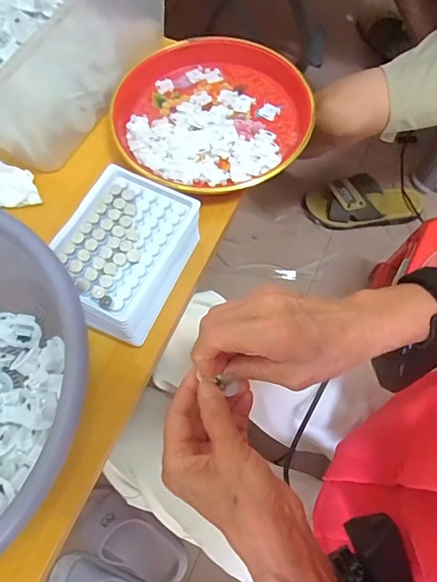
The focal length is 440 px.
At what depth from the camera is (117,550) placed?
2.503ft

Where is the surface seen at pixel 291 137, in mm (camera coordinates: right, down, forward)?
(83, -173, 508)

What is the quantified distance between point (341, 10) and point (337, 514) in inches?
52.42

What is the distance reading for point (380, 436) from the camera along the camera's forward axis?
1.123ft

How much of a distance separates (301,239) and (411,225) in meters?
0.26

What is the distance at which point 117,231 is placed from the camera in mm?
391

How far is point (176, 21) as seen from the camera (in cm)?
110.4

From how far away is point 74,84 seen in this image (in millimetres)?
518

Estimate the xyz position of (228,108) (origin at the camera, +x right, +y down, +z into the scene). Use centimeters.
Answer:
(1.2, -21.1, 52.4)

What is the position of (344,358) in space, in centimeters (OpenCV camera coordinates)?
(8.2, 4.4, 28.3)

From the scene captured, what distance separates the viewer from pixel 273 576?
0.23 metres

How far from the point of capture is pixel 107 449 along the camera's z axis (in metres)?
0.41

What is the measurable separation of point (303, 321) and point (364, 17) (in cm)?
128.4

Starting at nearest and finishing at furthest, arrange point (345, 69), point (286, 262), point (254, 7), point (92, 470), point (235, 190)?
point (92, 470), point (235, 190), point (286, 262), point (254, 7), point (345, 69)

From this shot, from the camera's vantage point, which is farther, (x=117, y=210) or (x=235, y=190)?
(x=235, y=190)

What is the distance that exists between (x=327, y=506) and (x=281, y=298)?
0.710 ft

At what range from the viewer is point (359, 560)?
0.26 m

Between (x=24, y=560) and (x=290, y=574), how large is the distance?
23.1cm

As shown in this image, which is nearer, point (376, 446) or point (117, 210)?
point (376, 446)

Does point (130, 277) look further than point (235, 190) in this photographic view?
No

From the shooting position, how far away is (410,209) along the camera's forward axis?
100.8 cm

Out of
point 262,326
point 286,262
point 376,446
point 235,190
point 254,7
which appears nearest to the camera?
point 262,326

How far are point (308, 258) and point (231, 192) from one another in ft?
1.88
